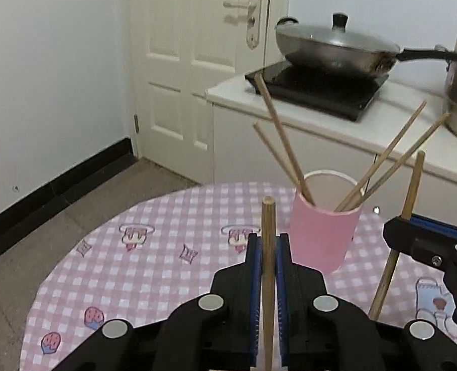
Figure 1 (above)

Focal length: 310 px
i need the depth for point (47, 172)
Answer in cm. 145.0cm.
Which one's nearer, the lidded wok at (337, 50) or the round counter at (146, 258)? The round counter.
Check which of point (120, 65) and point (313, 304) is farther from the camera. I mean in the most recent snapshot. Point (120, 65).
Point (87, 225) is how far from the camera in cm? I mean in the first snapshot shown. 139.6cm.
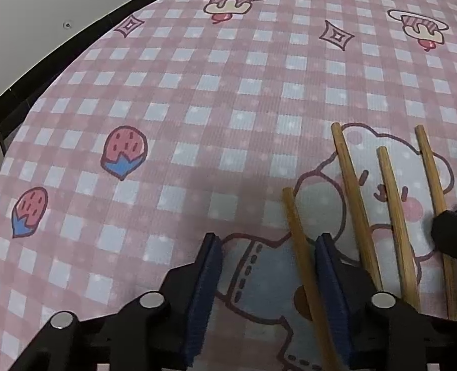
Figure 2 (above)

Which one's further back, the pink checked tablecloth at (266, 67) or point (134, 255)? The pink checked tablecloth at (266, 67).
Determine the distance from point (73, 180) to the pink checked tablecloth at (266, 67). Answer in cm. 12.3cm.
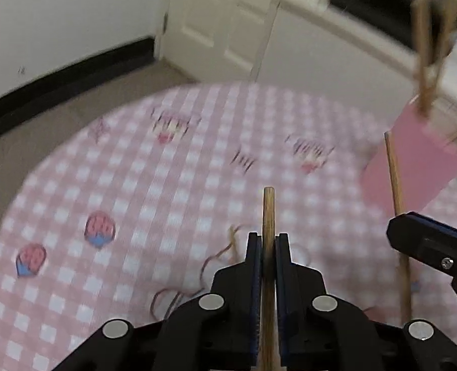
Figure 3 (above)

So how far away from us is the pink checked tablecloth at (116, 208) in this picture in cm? 24.5cm.
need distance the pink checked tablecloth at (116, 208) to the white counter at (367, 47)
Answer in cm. 45.6cm.
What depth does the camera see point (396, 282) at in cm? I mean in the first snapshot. 34.2cm.
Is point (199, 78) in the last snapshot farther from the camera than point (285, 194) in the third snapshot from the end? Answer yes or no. Yes.
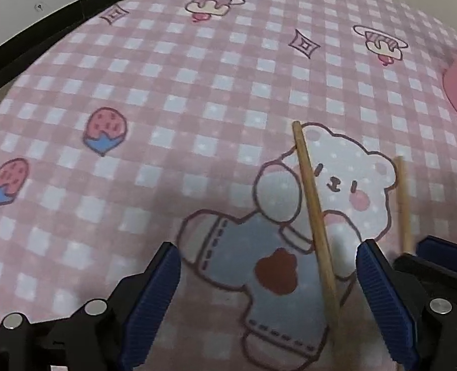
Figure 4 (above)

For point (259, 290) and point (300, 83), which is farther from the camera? Point (300, 83).
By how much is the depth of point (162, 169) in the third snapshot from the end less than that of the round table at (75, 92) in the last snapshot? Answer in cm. 2.5cm.
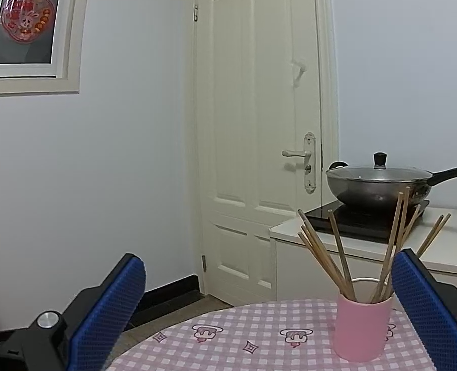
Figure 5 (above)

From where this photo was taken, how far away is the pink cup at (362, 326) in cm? 35.5cm.
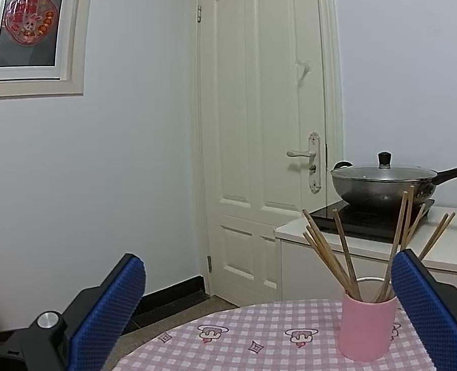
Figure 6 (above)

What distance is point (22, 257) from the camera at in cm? 123.8cm.
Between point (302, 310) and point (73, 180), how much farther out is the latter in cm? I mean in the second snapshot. 3.6cm.
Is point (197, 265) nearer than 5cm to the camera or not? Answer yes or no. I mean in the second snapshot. No.
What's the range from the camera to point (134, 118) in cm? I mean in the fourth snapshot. 16.4cm.
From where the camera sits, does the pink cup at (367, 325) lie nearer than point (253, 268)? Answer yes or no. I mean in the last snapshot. Yes.
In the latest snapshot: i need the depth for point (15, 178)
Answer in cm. 120.4cm.
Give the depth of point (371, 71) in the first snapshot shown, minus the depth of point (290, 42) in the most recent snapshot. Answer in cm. -64.8cm.
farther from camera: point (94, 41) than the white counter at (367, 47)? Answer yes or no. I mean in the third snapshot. Yes.
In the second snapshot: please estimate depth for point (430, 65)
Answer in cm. 16.1cm.
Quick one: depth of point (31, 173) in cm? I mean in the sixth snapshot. 126.1cm.
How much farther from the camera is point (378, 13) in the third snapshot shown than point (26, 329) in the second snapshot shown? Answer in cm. 33.2cm.
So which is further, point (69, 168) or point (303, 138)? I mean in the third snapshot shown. Point (303, 138).
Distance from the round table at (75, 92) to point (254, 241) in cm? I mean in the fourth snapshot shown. 13.8cm.
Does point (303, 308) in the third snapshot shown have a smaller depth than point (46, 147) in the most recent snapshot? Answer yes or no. Yes.
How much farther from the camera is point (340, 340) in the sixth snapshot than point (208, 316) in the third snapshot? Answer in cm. 31.9cm.
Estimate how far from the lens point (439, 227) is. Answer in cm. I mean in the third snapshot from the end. 14.9cm.
